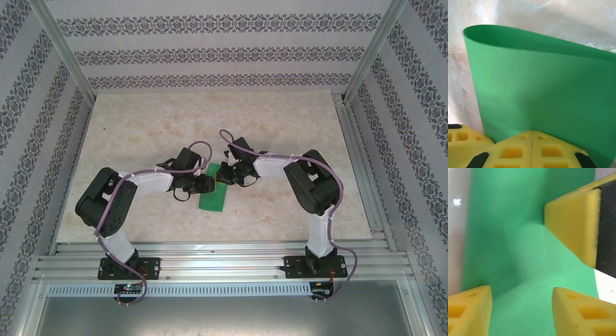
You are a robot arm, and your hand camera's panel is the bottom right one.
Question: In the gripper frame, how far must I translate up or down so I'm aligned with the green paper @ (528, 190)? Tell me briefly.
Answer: You need 5.0 cm up.

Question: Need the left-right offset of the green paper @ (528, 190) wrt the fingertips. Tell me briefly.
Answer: Best guess: 0.3 cm to the right.

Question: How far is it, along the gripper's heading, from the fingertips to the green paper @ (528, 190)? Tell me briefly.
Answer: About 2.9 cm, forward only.

